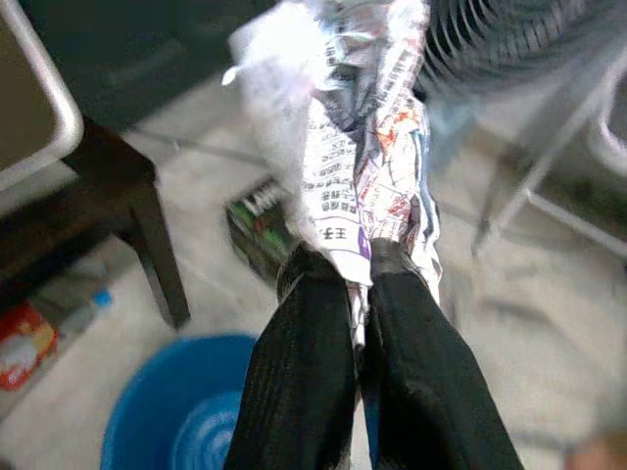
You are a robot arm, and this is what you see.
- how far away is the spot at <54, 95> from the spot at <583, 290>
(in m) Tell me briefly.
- approx 1.103 metres
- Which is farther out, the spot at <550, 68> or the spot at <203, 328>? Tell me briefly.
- The spot at <203, 328> sits farther back.
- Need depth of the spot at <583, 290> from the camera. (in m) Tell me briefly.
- Estimated at 0.948 metres.
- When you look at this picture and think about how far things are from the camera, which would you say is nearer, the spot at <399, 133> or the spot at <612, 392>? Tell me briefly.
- The spot at <399, 133>, I think.
